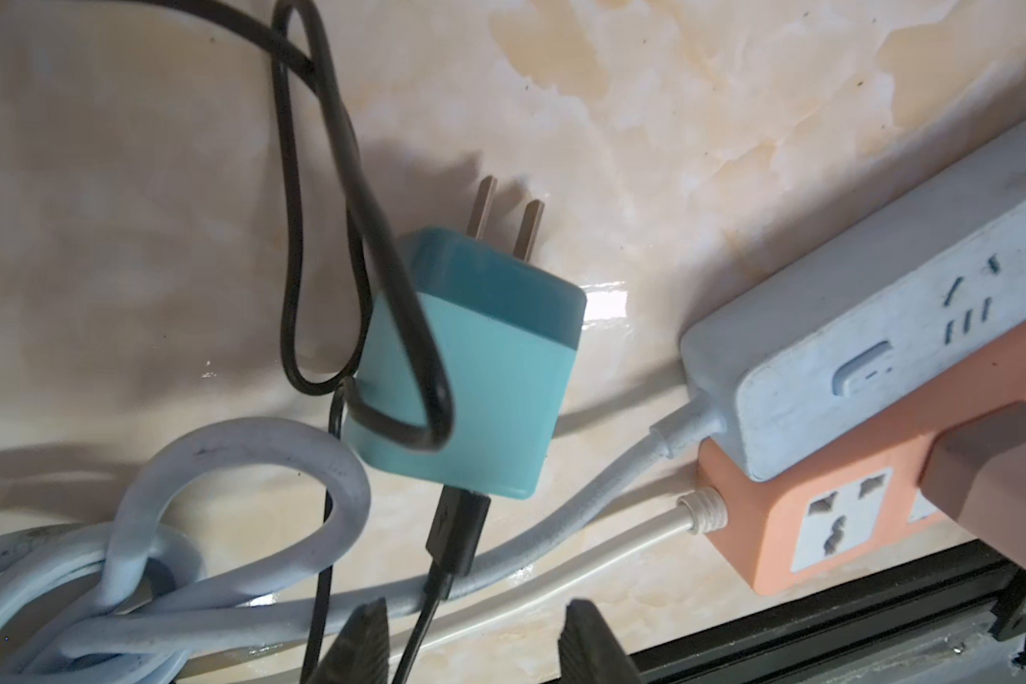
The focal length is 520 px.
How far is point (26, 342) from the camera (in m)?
0.105
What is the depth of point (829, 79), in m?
0.130
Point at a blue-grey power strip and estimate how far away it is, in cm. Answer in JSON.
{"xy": [962, 267], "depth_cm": 13.4}
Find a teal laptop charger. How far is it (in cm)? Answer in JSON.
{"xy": [467, 371], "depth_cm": 9.7}
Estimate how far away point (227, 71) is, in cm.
9.4
